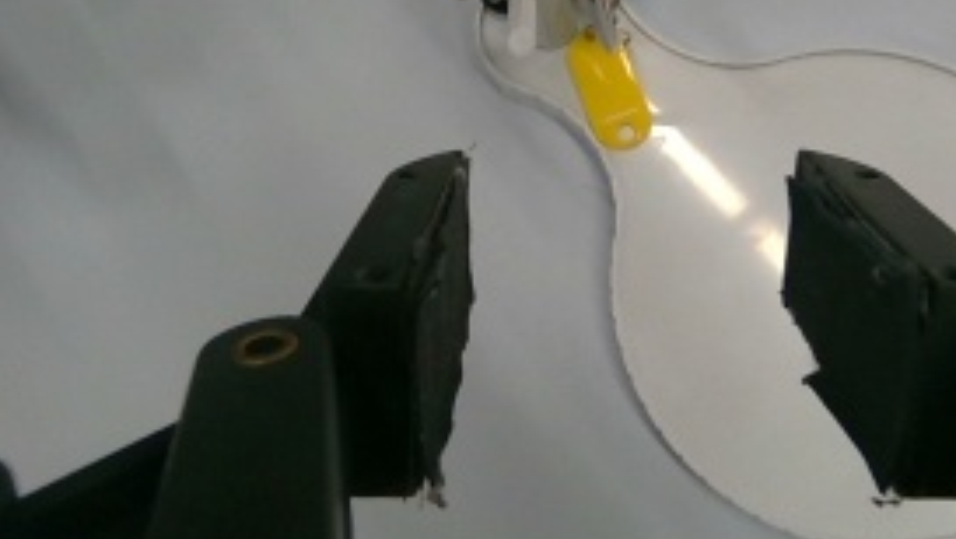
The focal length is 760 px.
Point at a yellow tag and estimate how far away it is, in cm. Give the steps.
Pixel: (614, 106)
Endpoints: (589, 34), (629, 146)
Size in pixels = sqrt((629 - 589)^2 + (146 - 34)^2) = 119 px
Actual size ≈ 4.3 cm
Depth = focal length * actual size / size in pixels = 760 * 4.3 / 119 = 27.5 cm
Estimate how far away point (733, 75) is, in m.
0.280
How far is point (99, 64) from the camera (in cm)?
32.4
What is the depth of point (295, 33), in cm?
31.6
